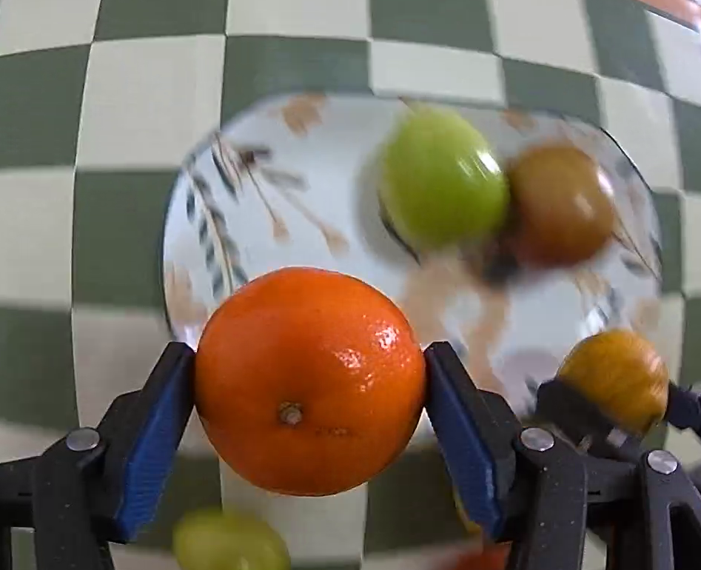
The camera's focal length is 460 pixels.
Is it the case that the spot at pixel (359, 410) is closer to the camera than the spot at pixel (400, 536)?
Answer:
yes
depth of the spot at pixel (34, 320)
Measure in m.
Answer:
About 0.204 meters from the camera.
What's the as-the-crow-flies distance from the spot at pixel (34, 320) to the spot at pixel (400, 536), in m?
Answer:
They're about 0.244 meters apart.
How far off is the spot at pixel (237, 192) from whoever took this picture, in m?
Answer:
The spot at pixel (237, 192) sits about 0.206 meters away.
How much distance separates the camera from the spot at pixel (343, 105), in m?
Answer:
The camera is 0.200 meters from the spot at pixel (343, 105).
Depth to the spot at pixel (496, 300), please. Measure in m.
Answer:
Depth: 0.236 meters.
